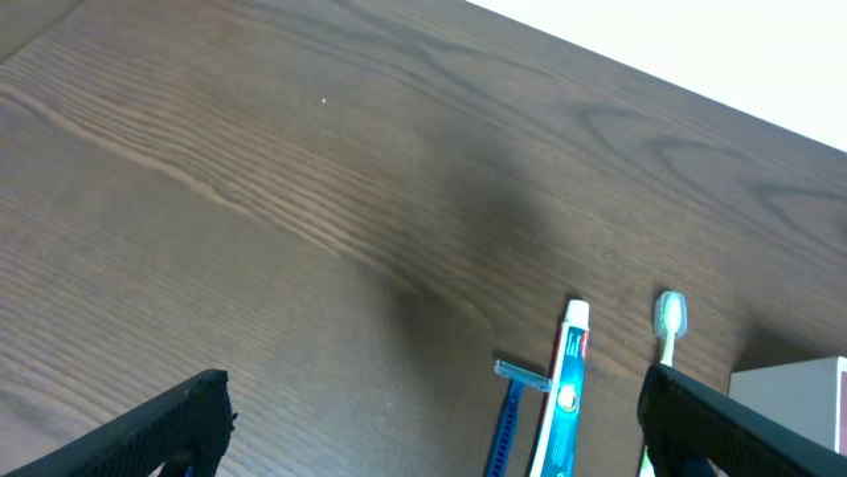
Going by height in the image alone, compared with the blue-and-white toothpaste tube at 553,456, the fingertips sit higher.
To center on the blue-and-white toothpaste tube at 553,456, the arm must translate right.
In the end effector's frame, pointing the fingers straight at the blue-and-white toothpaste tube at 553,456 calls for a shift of 9.0 centimetres to the right and 19.8 centimetres down.
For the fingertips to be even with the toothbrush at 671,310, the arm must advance 21.6 centimetres.
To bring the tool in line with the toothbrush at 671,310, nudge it right.
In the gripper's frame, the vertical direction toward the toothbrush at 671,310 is down.
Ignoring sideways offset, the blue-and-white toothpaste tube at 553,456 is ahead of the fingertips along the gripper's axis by 13.3 centimetres.
